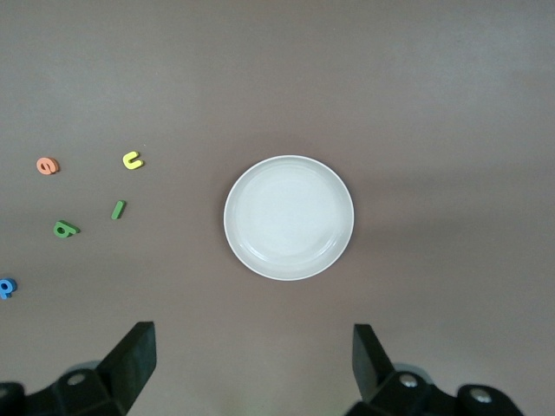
[request] Need to align with the beige plate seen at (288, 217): what's my horizontal and vertical correction? I need it in centimetres.
[reply] 2.8 cm to the right / 0.4 cm up
[request] Still short of the beige plate after the jaws advance 80 cm straight ahead? Yes or no?
[reply] no
